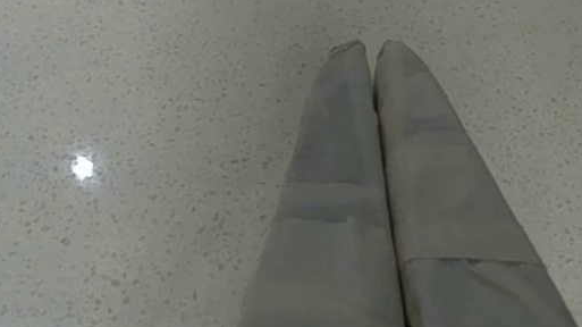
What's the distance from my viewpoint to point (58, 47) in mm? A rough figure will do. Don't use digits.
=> four hundred seventy-five millimetres
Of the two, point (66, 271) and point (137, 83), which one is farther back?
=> point (137, 83)
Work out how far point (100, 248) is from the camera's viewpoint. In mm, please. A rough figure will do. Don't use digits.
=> three hundred seventy millimetres
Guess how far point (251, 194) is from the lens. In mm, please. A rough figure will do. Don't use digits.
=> three hundred eighty-eight millimetres
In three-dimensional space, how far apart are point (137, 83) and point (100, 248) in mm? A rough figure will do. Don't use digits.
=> one hundred twenty millimetres
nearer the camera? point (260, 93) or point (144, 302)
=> point (144, 302)
